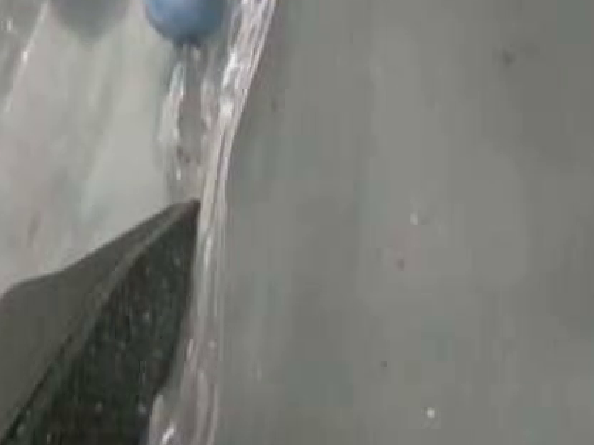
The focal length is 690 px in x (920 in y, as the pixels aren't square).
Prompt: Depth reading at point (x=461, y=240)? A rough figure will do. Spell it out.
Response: fifteen centimetres

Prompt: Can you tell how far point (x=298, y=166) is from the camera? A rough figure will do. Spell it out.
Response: seventeen centimetres

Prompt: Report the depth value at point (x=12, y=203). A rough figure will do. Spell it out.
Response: eighteen centimetres

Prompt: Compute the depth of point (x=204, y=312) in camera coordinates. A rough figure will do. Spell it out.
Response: sixteen centimetres

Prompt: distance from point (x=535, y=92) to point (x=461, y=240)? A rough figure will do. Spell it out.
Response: four centimetres

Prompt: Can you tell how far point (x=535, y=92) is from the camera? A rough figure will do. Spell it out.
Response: seventeen centimetres

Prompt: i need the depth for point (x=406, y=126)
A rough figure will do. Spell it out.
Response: seventeen centimetres

